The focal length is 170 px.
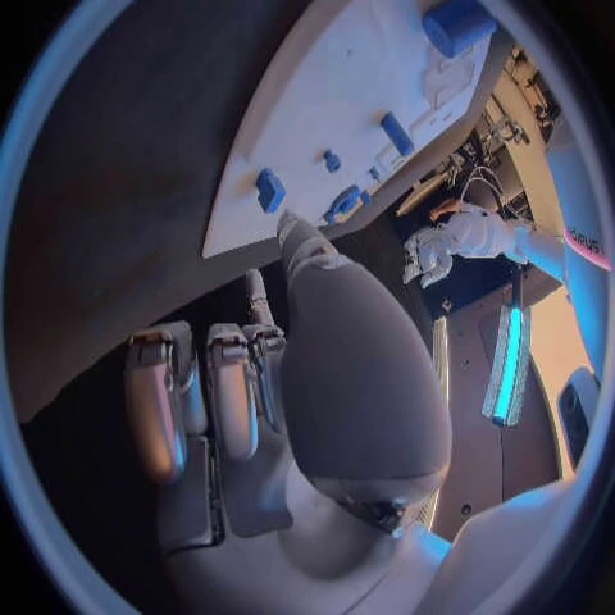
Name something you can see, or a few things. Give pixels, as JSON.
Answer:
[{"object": "board", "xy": [347, 104]}]

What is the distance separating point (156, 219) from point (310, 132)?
124 mm

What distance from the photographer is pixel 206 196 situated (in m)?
0.12

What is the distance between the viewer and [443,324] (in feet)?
6.78

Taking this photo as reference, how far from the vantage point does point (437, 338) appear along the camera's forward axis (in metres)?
1.97

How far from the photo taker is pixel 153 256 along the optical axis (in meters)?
0.12

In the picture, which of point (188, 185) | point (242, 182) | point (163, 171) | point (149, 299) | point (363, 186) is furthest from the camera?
point (363, 186)

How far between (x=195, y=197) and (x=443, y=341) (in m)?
2.70

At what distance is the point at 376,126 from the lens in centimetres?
12.5

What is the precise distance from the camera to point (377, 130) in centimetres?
13.3

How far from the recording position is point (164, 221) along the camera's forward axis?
101mm

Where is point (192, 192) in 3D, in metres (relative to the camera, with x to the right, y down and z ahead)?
(-0.082, -0.068, 0.102)

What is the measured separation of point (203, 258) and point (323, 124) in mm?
169

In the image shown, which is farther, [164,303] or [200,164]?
[164,303]

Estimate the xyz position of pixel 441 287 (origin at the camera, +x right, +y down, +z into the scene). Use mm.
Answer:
(2116, -239, 2131)

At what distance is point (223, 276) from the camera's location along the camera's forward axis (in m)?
0.27

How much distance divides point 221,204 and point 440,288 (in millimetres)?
2964

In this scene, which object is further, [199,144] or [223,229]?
[223,229]
